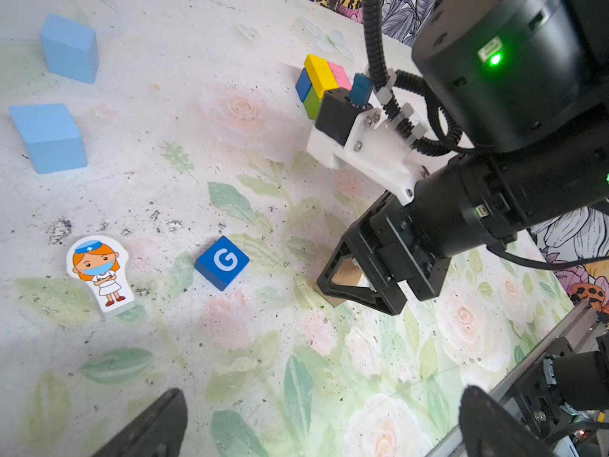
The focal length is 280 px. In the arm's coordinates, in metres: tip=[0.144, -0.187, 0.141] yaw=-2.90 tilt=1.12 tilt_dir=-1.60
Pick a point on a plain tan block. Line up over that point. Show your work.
Plain tan block: at (347, 276)
Going straight down, the gripper lands at: (226, 427)
Error right in the picture ≈ 0.078 m
Error up in the picture ≈ 0.106 m
Picture right, in the arm's axes = (cos(yaw), sin(yaw)) = (cos(-2.90), sin(-2.90)) = (-0.971, -0.239)
Picture up, in the arm's axes = (-sin(yaw), cos(yaw)) = (0.239, -0.971)
Move = error right × picture right + error up × picture up = 0.078 × (-0.971, -0.239) + 0.106 × (0.239, -0.971) = (-0.050, -0.122) m
Target = tip + move = (0.144, -0.187) + (-0.050, -0.122) = (0.094, -0.309) m
Distance to move = √((-0.050)² + (-0.122)²) = 0.132 m
Lined up already (within 0.02 m)? 0.132 ≥ 0.02, so no
